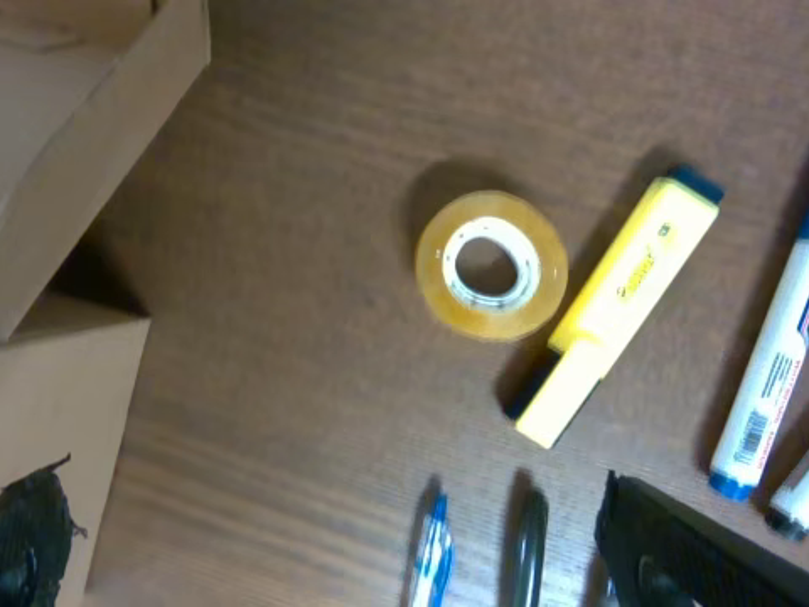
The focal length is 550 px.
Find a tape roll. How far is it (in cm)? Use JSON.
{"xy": [491, 216], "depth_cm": 20.5}
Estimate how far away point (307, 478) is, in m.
0.24
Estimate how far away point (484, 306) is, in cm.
21.0
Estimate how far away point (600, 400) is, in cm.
22.4
